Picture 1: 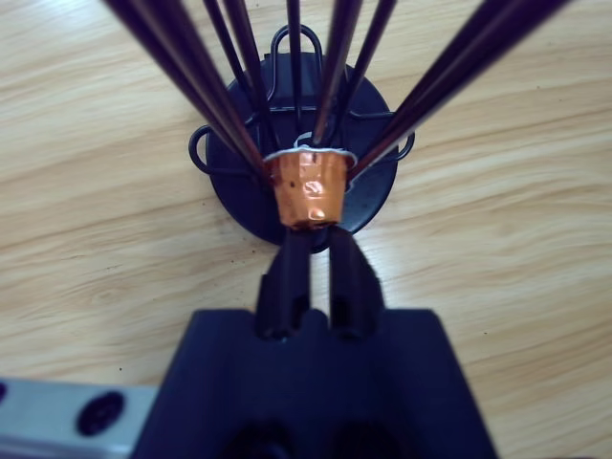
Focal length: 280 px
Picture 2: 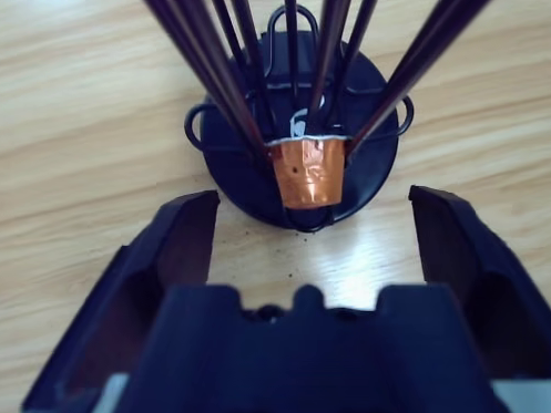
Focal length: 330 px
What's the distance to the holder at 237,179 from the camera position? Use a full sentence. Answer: The range from the camera to the holder at 237,179 is 186 mm.
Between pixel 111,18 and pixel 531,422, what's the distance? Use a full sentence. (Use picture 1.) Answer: The actual distance between pixel 111,18 and pixel 531,422 is close to 374 mm.
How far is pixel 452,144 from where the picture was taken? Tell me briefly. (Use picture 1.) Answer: The z-distance from the camera to pixel 452,144 is 176 mm.
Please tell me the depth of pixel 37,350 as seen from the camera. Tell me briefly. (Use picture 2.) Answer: The scene depth at pixel 37,350 is 196 mm.
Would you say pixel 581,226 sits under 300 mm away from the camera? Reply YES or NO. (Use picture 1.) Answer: YES
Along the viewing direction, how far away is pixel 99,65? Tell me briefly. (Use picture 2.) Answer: In camera coordinates, pixel 99,65 has a depth of 198 mm.
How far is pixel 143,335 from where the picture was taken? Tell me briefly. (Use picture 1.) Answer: The distance between the lens and pixel 143,335 is 175 mm.
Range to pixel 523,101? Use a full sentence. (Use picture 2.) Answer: Seen from the camera, pixel 523,101 lies at a depth of 184 mm.
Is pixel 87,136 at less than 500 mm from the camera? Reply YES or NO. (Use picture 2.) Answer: YES
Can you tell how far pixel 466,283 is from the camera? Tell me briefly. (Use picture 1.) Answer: Pixel 466,283 lies at roughly 185 mm from the camera.
